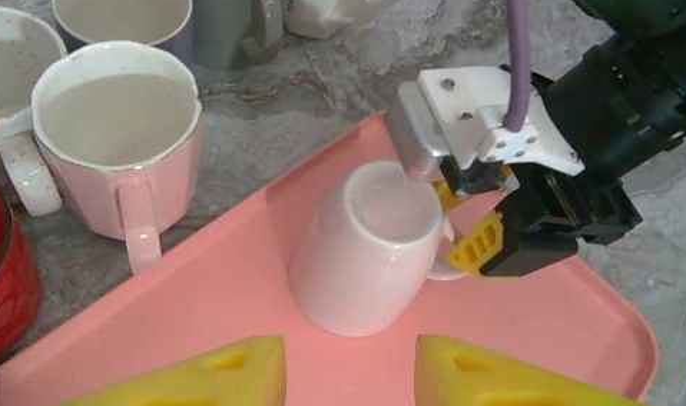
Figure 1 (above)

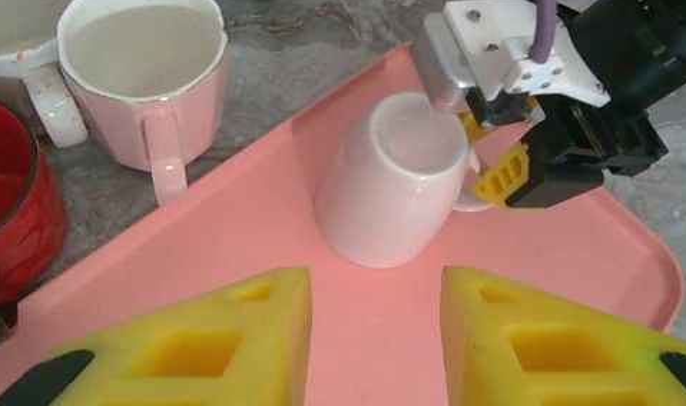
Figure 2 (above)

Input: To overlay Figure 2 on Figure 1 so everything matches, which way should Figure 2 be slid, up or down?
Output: down
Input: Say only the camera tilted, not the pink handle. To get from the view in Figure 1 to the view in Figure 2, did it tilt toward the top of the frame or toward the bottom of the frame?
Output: toward the bottom of the frame
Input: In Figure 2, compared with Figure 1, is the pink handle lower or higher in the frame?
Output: higher
